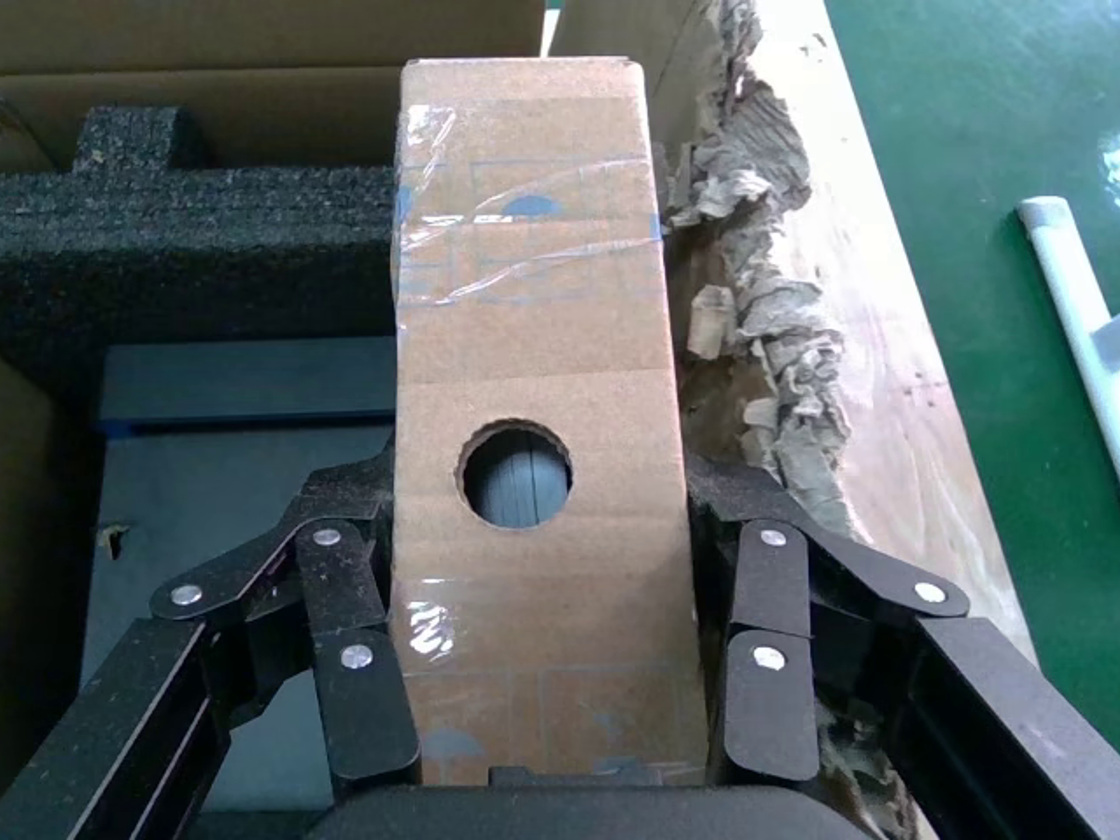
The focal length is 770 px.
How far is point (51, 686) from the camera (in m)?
0.396
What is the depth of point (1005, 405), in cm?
118.7
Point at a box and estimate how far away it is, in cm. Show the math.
Position in the image: (545, 634)
Edge pixels: (398, 434), (673, 411)
Span in the image = √((673 - 398)² + (434 - 411)²) = 276 px
Actual span ≈ 4.8 cm
Distance = focal length × actual span / span in the image = 770 × 4.8 / 276 = 13.4 cm
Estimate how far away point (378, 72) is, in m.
0.340
